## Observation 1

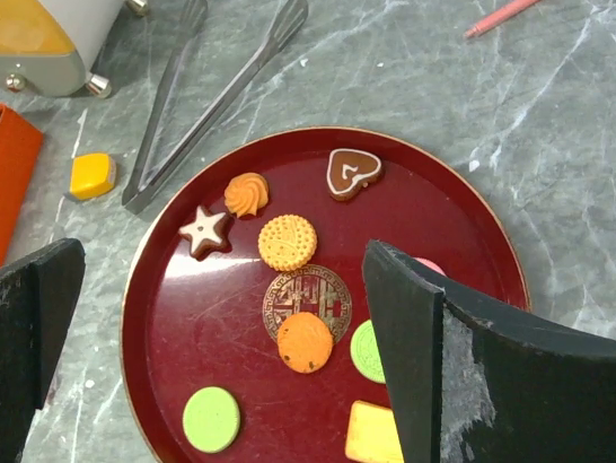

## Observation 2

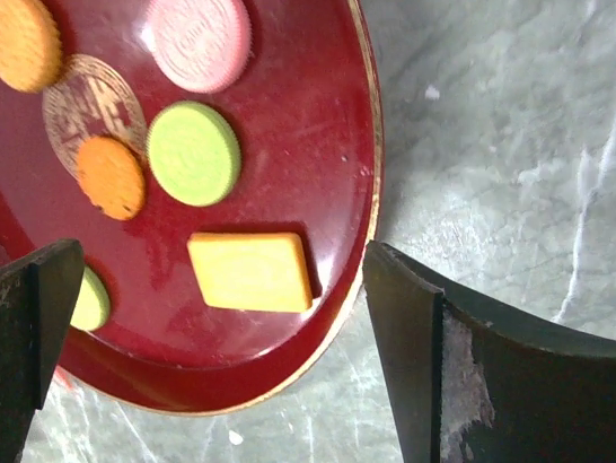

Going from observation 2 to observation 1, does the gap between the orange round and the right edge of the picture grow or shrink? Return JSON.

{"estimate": "shrink"}

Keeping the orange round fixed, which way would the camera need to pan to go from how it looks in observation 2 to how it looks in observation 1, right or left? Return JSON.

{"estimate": "left"}

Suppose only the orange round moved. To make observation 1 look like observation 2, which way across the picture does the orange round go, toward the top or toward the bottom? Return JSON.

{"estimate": "toward the top"}

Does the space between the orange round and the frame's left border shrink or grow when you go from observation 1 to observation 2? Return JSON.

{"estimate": "shrink"}

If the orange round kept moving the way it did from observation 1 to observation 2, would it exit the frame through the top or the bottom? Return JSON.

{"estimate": "the top"}

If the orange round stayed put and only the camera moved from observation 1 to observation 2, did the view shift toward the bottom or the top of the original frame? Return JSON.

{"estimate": "the bottom"}

